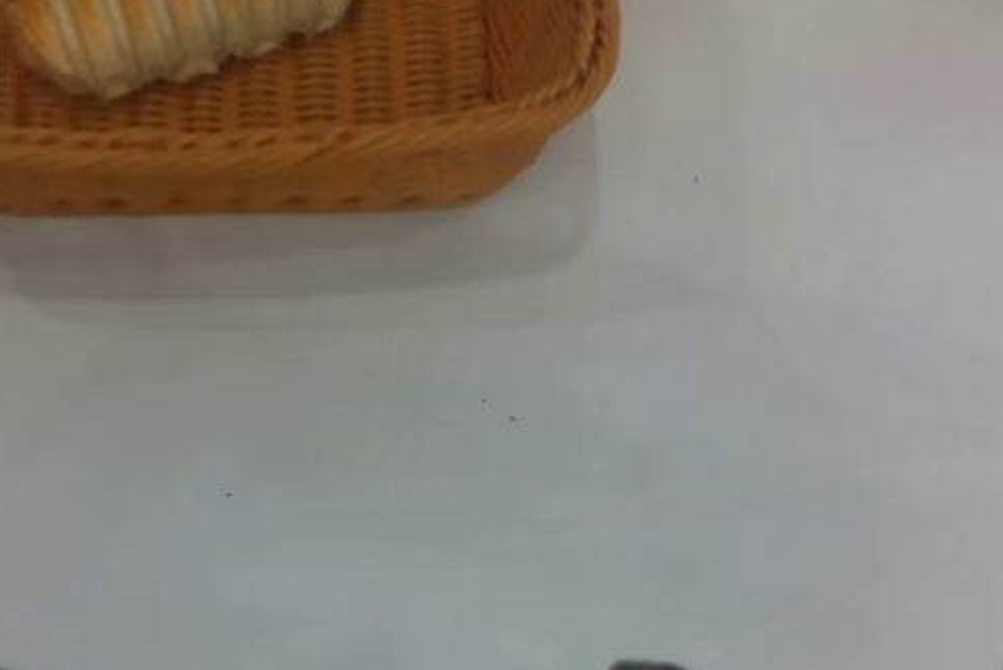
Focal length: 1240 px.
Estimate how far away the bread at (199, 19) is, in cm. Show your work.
Physical span ≈ 12.9 cm
Endpoints: (11, 19), (338, 19)
Span in the image = 338 − 11 = 327 px
Depth = focal length × physical span ÷ span in the image = 1240 × 12.9 ÷ 327 = 48.9 cm
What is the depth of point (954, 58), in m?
0.527
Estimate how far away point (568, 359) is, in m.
0.471
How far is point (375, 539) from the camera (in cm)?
44.2
